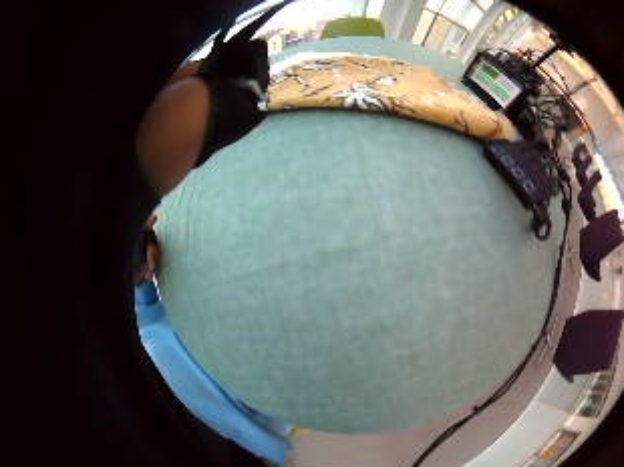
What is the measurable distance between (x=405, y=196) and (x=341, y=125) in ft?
0.329

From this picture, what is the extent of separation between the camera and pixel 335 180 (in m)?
0.131

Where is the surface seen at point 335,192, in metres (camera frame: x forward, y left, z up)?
(0.128, -0.017, 0.033)

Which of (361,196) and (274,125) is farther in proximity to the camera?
(274,125)

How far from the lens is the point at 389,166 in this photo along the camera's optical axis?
12.3 centimetres

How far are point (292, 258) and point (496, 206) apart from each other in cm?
18.8

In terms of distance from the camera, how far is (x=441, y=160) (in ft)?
0.357

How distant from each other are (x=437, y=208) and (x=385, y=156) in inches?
2.58

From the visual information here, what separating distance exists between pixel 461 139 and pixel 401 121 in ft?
0.238

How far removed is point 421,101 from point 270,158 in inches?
6.62

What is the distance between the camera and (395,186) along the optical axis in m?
0.117

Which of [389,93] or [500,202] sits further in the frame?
[389,93]

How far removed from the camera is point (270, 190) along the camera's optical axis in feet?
0.472

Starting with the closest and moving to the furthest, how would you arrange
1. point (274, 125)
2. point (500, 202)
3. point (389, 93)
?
point (500, 202)
point (389, 93)
point (274, 125)

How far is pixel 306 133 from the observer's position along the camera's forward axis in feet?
0.503

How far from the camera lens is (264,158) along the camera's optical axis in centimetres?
15.7

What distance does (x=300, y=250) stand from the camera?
124 millimetres

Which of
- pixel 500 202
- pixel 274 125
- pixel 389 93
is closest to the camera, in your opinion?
pixel 500 202

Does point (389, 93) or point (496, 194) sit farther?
point (389, 93)

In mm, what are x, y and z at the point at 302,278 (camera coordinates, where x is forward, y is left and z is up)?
(119, 8, -32)

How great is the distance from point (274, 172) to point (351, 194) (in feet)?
0.247

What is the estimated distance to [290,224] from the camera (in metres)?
0.131

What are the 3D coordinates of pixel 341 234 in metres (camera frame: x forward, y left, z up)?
(0.119, -0.021, -0.001)
